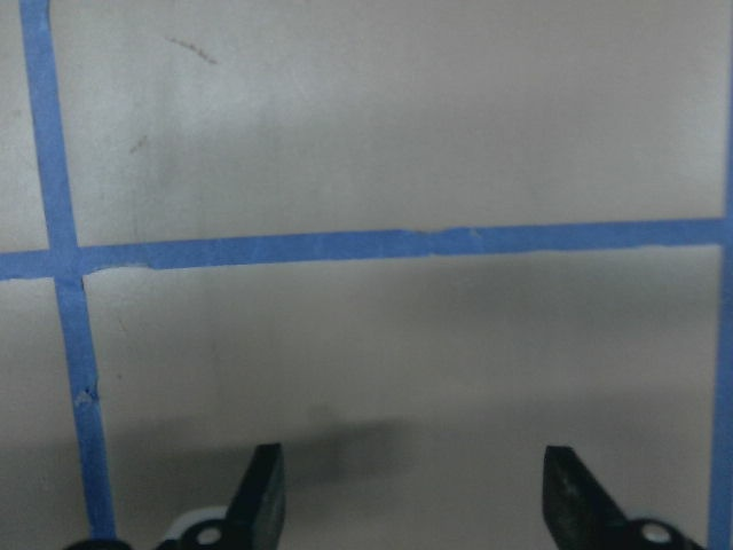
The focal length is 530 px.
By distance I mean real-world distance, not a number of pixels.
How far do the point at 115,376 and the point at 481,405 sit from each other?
0.141 m

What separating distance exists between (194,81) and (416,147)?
0.084 meters

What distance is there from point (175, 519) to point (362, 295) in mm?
116

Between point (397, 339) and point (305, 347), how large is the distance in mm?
36

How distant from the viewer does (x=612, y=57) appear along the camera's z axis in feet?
0.632

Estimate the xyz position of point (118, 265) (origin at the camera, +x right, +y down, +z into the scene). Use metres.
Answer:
(-0.094, -0.003, 0.197)

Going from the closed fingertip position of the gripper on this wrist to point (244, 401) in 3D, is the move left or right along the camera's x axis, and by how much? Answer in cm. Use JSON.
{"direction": "left", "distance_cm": 6.1}

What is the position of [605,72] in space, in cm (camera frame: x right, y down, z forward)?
(8.5, -7.4, 19.3)

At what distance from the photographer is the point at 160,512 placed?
0.209 meters

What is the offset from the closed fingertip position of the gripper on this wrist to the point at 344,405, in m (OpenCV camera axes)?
(-0.022, -0.008, 0.045)

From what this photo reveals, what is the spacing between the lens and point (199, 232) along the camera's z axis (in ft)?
0.645

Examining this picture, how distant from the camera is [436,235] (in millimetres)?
199

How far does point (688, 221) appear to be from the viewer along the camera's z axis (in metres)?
0.201

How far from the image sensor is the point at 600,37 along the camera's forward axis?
192mm

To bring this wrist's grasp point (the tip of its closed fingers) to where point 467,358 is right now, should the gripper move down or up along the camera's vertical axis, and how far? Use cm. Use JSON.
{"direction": "up", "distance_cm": 2.6}

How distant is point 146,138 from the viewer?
0.193 metres

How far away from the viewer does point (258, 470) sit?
134mm

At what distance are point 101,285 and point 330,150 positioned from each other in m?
0.099

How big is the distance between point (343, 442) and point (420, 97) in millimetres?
134

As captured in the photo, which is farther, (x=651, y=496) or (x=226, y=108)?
(x=651, y=496)

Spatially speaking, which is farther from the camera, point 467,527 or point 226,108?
point 467,527

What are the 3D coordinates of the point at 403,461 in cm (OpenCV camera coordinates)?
(1.3, 7.4, 20.9)

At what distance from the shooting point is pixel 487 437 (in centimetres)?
20.8

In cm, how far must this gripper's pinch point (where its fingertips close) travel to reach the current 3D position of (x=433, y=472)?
5.5
